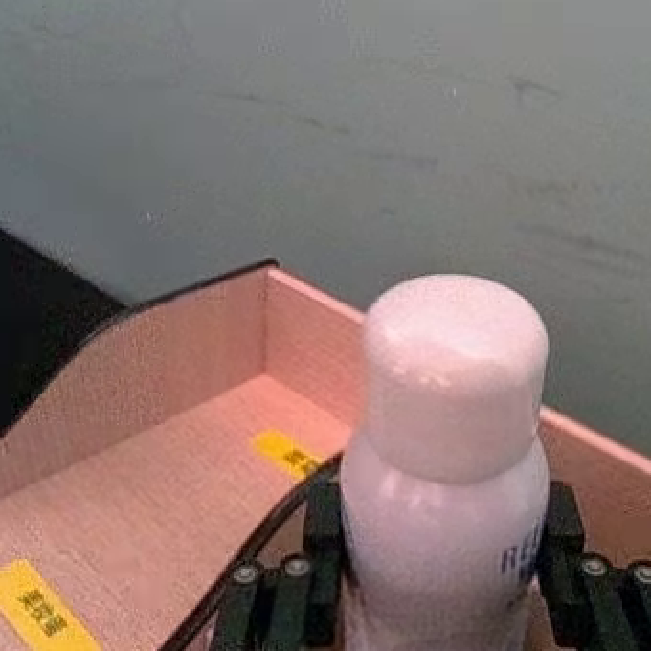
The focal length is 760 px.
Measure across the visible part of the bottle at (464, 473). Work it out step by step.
True size ≈ 3.9 cm
Edge pixels: (341, 473), (548, 473)
Apparent size = 548 - 341 = 207 px
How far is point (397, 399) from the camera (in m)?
0.124
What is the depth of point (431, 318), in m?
0.126
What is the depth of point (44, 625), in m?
0.222
